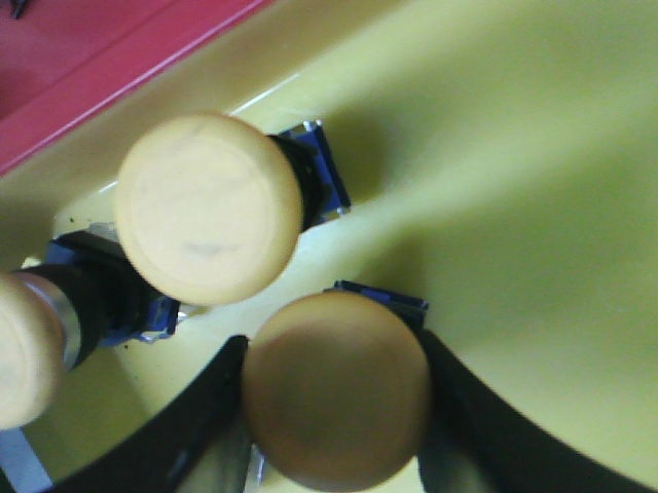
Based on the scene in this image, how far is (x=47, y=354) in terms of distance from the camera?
4.47 inches

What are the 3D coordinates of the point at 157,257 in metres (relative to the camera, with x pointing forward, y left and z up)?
(0.103, 0.035, -0.004)

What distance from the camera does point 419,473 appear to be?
105 millimetres

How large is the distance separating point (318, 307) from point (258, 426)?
0.03m

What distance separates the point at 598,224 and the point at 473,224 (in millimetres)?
37

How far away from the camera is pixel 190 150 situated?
97mm

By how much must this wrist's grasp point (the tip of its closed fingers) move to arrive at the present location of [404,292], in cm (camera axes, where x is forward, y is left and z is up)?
(5.5, -2.4, 1.2)

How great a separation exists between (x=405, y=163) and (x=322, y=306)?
80 mm

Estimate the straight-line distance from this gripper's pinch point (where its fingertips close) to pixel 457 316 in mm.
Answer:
67

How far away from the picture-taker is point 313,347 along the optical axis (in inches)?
3.84

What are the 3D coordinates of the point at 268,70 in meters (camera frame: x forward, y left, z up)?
(0.165, 0.021, 0.054)

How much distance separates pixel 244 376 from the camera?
0.10 m

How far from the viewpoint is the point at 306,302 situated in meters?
0.10

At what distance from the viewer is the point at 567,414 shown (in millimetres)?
167

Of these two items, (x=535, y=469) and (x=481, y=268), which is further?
(x=481, y=268)

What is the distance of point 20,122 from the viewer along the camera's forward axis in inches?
6.19

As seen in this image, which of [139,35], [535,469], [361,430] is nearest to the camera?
[535,469]

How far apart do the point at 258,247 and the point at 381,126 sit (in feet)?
0.28

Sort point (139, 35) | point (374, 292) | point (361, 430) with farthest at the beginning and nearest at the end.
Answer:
point (374, 292) > point (139, 35) > point (361, 430)

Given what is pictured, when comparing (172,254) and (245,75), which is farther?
(245,75)

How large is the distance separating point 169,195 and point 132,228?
0.47 inches

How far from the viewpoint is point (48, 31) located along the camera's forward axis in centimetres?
18.1

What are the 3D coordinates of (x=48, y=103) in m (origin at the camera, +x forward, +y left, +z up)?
(0.154, 0.086, 0.040)

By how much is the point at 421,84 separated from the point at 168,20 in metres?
0.08

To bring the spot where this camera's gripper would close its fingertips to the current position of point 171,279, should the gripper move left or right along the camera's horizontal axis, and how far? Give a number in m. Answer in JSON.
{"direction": "left", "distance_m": 0.033}

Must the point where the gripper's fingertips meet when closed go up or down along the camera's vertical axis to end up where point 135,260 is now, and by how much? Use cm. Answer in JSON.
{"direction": "up", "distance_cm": 2.7}

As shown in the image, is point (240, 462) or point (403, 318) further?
point (403, 318)
